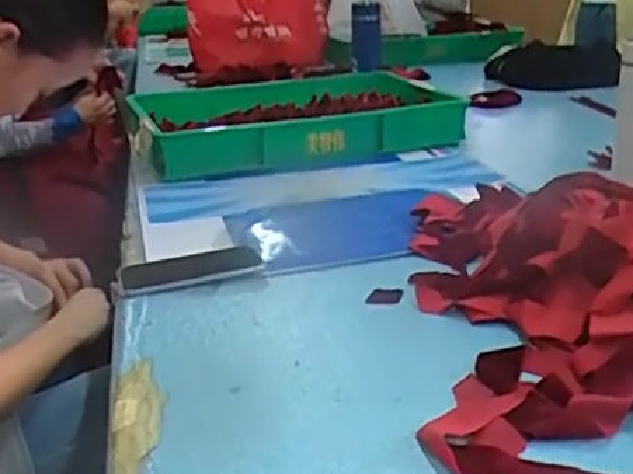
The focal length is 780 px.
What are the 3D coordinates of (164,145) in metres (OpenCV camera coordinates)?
(-0.230, -0.139, 1.187)

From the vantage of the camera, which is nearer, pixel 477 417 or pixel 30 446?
pixel 477 417

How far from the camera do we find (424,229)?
3.196 ft

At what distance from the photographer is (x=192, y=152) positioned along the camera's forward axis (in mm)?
1209

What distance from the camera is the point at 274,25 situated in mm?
2095

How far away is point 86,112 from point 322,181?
0.86m

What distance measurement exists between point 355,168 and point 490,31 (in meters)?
1.10

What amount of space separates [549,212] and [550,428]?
0.30 metres

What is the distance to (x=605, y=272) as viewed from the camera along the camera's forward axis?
69.4 centimetres

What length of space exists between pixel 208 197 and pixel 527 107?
822 millimetres

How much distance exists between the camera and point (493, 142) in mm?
1694

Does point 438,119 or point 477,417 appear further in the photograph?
point 438,119

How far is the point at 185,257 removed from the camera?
93.1cm

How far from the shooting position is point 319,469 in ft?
1.83

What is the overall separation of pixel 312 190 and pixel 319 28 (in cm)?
111.1

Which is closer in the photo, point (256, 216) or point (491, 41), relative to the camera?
point (256, 216)

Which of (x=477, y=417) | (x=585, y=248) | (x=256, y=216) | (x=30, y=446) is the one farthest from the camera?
(x=256, y=216)

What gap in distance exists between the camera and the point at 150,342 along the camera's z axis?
0.74m

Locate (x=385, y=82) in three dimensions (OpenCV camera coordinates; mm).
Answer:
(131, -296, 1495)

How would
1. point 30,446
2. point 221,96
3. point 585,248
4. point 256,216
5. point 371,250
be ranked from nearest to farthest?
point 585,248
point 30,446
point 371,250
point 256,216
point 221,96

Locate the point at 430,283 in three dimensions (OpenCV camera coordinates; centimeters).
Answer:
(12.0, 5.0, 83.0)

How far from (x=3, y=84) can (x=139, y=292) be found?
252 mm

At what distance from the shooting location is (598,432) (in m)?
0.58
